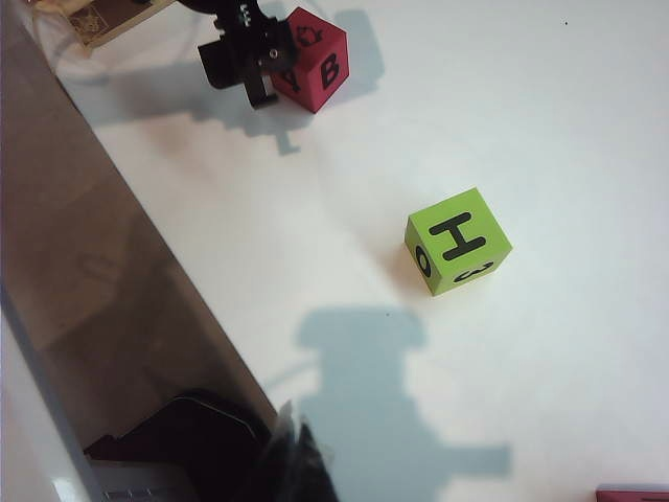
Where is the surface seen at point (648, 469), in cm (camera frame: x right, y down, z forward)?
(19.9, 14.2, 30.6)

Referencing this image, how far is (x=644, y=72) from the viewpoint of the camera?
0.408 m

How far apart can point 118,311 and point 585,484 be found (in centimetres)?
110.8

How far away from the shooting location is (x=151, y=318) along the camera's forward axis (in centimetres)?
115.2

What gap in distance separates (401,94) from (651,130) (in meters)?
0.206

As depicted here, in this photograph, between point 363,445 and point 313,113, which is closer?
point 363,445

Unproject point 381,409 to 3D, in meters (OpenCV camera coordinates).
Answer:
(0.028, 0.111, 0.330)

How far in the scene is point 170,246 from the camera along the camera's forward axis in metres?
0.385

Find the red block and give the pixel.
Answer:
(315, 58)

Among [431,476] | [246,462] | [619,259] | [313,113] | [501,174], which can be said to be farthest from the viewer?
[246,462]

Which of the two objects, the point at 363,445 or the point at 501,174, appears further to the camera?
the point at 501,174

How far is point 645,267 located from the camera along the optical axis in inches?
13.83

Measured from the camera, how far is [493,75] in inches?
16.47

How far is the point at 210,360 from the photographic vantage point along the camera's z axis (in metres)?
1.108

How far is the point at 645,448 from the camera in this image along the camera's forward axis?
1.019 feet

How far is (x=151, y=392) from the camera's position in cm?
109.6

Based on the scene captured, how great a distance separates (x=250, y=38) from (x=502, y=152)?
0.216 m

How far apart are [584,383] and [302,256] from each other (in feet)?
0.721
